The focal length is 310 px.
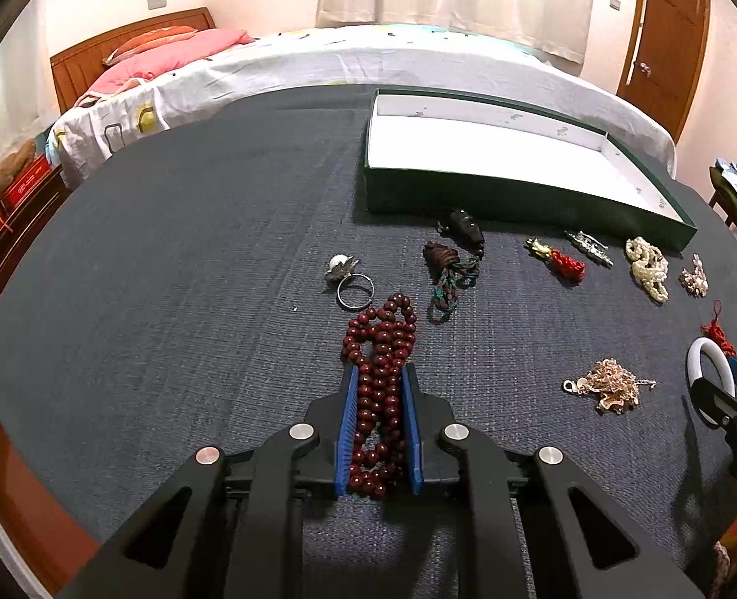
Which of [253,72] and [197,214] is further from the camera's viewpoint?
[253,72]

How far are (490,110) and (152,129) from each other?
812mm

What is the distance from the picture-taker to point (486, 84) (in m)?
0.461

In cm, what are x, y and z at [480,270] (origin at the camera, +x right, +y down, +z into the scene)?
(6.5, -1.7, 16.9)

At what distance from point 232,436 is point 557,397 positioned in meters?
0.149

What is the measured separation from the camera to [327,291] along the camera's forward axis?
16.1cm

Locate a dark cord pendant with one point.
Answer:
(449, 266)

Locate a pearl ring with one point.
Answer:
(348,276)

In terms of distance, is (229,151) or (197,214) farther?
(229,151)

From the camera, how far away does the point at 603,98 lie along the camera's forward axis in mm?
402

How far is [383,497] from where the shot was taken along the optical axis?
0.099m

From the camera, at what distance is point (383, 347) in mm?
132

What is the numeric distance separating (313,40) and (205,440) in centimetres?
100.8

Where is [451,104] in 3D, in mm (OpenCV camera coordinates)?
(97, -234, 303)

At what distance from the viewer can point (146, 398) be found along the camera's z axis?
4.72 inches

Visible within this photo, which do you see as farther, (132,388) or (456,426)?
(132,388)

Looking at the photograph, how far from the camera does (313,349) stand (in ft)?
0.459

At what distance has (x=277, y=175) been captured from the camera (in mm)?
236

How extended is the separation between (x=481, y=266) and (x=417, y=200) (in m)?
0.060
